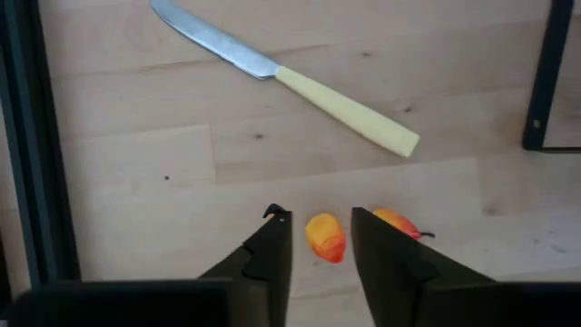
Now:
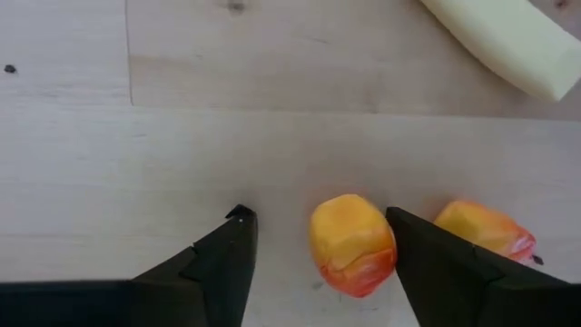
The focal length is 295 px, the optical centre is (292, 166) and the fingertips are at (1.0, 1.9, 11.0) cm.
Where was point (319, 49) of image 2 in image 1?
[299, 148]
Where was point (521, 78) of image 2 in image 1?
[390, 148]
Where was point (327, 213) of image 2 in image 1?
[311, 222]
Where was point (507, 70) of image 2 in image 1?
[383, 145]
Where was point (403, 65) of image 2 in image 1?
[338, 149]
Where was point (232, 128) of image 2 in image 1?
[265, 188]
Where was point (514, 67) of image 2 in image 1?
[385, 144]
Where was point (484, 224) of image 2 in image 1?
[385, 217]
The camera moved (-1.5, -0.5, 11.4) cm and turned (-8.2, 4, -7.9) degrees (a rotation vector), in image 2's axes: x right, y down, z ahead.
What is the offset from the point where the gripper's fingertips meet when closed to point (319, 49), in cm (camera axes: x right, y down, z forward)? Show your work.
In image 1: (299, 148)
Lens distortion: small
With the camera's turn undone = (299, 148) rotated by (8.2, -4, 7.9) degrees = (284, 105)
Shift in y = 105 - 49 = 56 px
Pixels from centre = 105 - 166 = -61 px
Depth = (focal length * move down - pixels from centre * move ahead) / shift = (295 * (-0.5) - (-61) * 11.4) / 56 = (-147.5 - (-695.4)) / 56 = 547.9 / 56 = 9.8 cm
Right of the camera = (x - centre x) * depth / focal length = (319 - 292) * 9.8 / 295 = 0.9 cm
Down from the camera = (y - centre y) * depth / focal length = (49 - 166) * 9.8 / 295 = -3.9 cm
Offset = (right, down, depth) - fingertips = (0.9, -3.9, 9.8) - (1.0, 1.9, 11.0) = (-0.1, -5.8, -1.2) cm
Would the fingertips close on that exact spot? no
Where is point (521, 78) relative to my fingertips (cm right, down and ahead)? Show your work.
In image 1: (390, 148)
Lens distortion: small
With the camera's turn undone = (390, 148) rotated by (8.2, -4, 7.9) degrees = (373, 118)
Shift in x = 373 - 521 = -148 px
Pixels from centre = 373 - 292 = 81 px
Depth = (focal length * move right - pixels from centre * move ahead) / shift = (295 * (-1.5) - 81 * 11.4) / (-148) = (-442.5 - 923.4) / (-148) = -1365.9 / (-148) = 9.2 cm
Right of the camera = (x - centre x) * depth / focal length = (521 - 292) * 9.2 / 295 = 7.1 cm
Down from the camera = (y - centre y) * depth / focal length = (78 - 166) * 9.2 / 295 = -2.7 cm
Offset = (right, down, depth) - fingertips = (7.1, -2.7, 9.2) - (1.0, 1.9, 11.0) = (6.1, -4.6, -1.8) cm
Would the fingertips close on that exact spot? no
